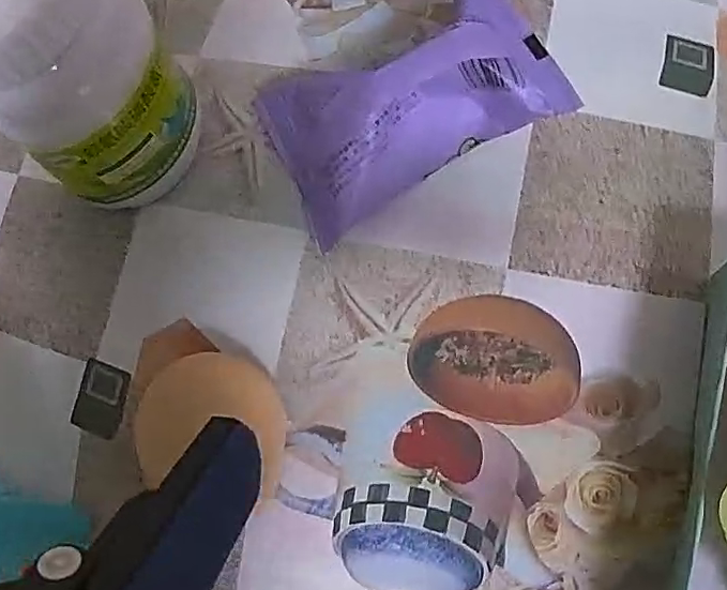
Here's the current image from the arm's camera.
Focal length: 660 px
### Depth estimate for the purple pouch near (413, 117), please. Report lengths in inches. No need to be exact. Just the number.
7

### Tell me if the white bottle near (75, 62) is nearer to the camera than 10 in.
Yes.

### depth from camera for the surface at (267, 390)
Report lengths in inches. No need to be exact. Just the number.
8

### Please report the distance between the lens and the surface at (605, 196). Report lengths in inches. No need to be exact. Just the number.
8

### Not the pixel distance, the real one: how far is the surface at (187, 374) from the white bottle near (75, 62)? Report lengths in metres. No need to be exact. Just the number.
0.10

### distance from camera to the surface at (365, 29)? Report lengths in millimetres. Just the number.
235

